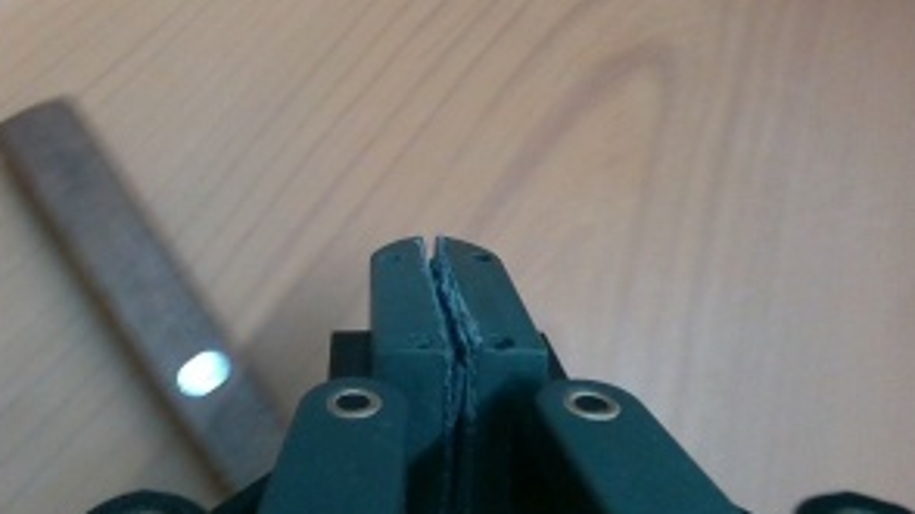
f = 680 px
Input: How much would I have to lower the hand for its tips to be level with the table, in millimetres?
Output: 16 mm.
